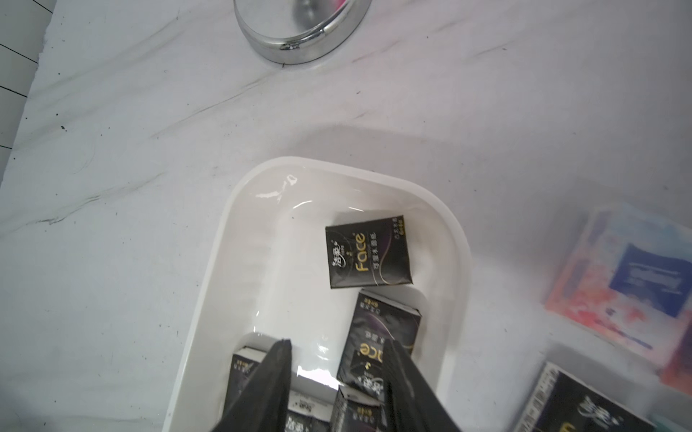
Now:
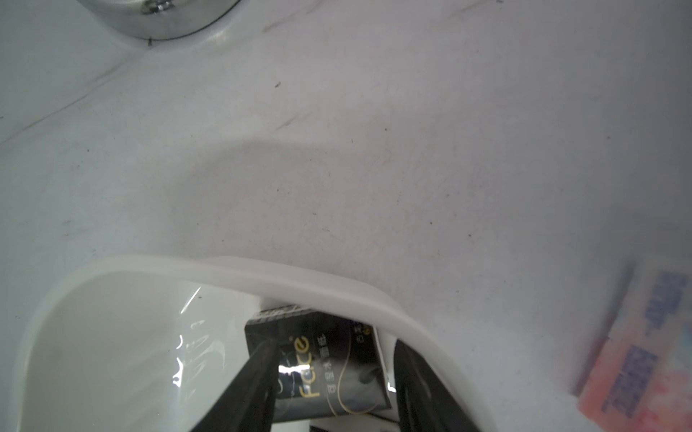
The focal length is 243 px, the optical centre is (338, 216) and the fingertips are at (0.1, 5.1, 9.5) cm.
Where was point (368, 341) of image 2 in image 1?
[402, 239]
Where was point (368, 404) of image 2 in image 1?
[398, 278]
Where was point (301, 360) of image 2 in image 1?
[358, 247]
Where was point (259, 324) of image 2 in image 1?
[334, 226]
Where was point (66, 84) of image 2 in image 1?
[229, 87]
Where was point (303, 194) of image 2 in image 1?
[366, 158]
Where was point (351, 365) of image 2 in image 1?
[390, 252]
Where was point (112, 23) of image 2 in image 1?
[263, 54]
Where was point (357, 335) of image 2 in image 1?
[395, 234]
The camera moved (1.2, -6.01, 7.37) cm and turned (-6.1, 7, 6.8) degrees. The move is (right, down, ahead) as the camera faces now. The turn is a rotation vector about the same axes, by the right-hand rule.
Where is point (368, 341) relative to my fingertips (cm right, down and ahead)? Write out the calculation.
Match in image 1: (402, 239)
Lens distortion: small
Corrected for the turn = (402, 239) rotated by (6.1, -7, -6.8) degrees = (372, 207)
Disparity in y = 207 - 341 = -134 px
Pixels from centre = 207 - 216 = -9 px
Depth = (focal length * move down - pixels from centre * move ahead) / disparity = (243 * (-6.01) - (-9) * 7.37) / (-134) = (-1460.43 - (-66.33)) / (-134) = -1394.1 / (-134) = 10.4 cm
Right of the camera ~ 1.3 cm
Down from the camera ~ 5.0 cm
Offset = (right, down, depth) - fingertips = (1.3, 5.0, 10.4) - (0.1, 5.1, 9.5) = (1.2, -0.1, 0.9) cm
Between the fingers? maybe
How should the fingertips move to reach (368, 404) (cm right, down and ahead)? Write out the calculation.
Match in image 1: (398, 278)
Lens distortion: small
Corrected for the turn = (398, 278) rotated by (6.1, -7, -6.8) degrees = (372, 245)
Disparity in y = 245 - 404 = -159 px
Pixels from centre = 245 - 216 = 29 px
Depth = (focal length * move down - pixels from centre * move ahead) / disparity = (243 * (-6.01) - 29 * 7.37) / (-159) = (-1460.43 - 213.73) / (-159) = -1674.16 / (-159) = 10.5 cm
Right of the camera ~ 1.3 cm
Down from the camera ~ 7.6 cm
Offset = (right, down, depth) - fingertips = (1.3, 7.6, 10.5) - (0.1, 5.1, 9.5) = (1.2, 2.5, 1.0) cm
Between the fingers? no
